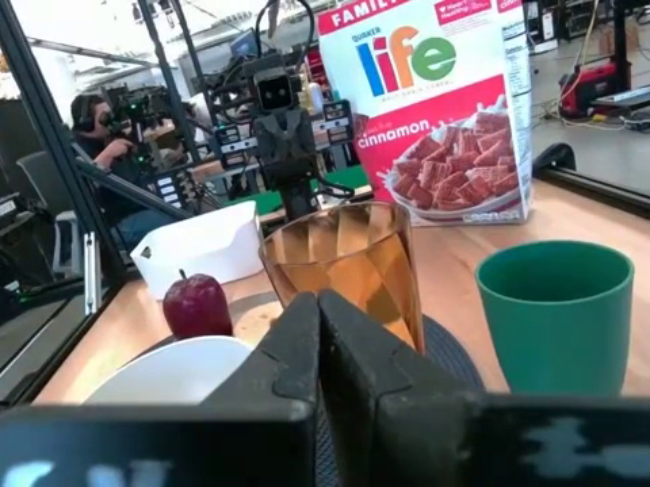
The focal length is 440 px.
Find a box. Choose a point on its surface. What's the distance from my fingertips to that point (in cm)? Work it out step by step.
Where the fingertips would meet: pixel (310, 317), depth ≈ 10.9 cm
Box: pixel (425, 60), depth ≈ 52.5 cm
Ahead = object depth - fingertip depth = 52.5 - 10.9 = 41.6 cm
Right of the fingertips ≈ 18.0 cm
Down from the fingertips ≈ -23.8 cm
Straight-line distance = √(ahead² + right² + down²) = √(41.6² + 18.0² + (-23.8)²) = 51.2 cm
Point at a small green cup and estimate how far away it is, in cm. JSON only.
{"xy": [555, 284], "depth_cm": 28.9}
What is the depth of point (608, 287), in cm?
25.7
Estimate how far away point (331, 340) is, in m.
0.08
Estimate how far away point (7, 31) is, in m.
0.70
